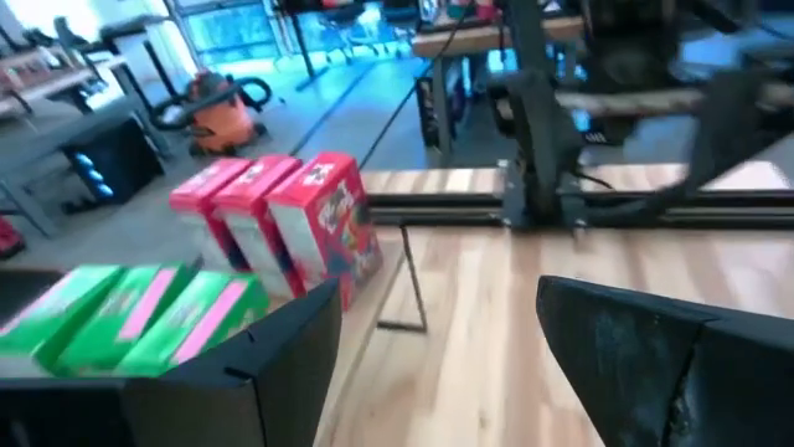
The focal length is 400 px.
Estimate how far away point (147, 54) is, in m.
3.65
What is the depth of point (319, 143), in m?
3.16
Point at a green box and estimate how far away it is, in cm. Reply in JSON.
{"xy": [221, 303], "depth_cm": 22.4}
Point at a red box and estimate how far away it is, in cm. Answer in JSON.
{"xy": [318, 199], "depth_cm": 31.0}
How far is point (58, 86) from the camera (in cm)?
276.8
